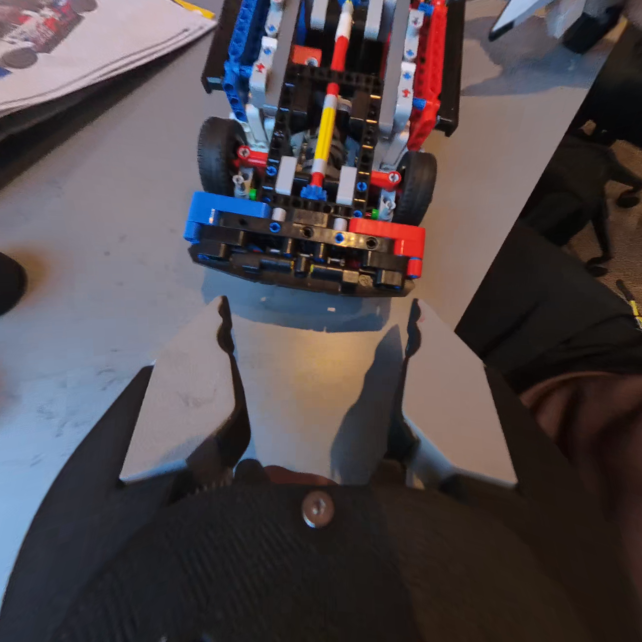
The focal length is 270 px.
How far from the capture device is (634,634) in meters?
0.040

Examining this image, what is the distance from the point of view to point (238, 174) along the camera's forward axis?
14.7 centimetres

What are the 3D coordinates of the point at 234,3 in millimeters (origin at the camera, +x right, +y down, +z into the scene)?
(-49, -180, 153)

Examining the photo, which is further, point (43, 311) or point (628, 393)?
point (628, 393)

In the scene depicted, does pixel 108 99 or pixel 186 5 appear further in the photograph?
pixel 186 5

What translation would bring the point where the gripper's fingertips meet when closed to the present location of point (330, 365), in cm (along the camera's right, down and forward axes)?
(0.6, 4.2, 1.0)

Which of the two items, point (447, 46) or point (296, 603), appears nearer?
point (296, 603)

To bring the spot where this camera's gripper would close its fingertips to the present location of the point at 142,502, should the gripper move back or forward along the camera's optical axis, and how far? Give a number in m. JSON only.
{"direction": "back", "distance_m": 0.098}

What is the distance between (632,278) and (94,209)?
1.552 m

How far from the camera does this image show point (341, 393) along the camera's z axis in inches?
6.20

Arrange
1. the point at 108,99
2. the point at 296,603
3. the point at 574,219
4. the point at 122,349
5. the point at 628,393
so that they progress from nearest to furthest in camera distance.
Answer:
the point at 296,603
the point at 122,349
the point at 628,393
the point at 108,99
the point at 574,219

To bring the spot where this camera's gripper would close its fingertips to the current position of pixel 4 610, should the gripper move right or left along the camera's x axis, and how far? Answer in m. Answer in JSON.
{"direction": "left", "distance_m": 0.049}

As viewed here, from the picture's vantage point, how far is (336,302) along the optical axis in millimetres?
175

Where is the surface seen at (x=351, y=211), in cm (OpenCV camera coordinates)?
(1.6, -5.7, 13.9)

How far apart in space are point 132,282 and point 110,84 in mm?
181

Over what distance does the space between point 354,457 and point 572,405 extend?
0.578 feet

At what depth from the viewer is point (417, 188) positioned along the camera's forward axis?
13.4 centimetres

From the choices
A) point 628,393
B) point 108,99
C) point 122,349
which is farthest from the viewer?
point 108,99

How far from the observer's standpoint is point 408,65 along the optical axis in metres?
0.154

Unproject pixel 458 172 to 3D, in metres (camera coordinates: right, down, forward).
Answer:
(0.109, -0.118, 0.214)

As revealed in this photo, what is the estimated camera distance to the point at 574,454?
0.582 ft

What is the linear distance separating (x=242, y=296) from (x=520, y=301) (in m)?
0.274

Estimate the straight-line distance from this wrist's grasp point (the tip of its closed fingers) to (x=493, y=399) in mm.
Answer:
98

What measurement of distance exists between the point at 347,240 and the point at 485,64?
27.8 cm

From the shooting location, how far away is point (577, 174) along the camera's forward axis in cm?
54.9

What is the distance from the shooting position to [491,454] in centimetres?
6.3

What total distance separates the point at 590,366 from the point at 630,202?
53.97 inches
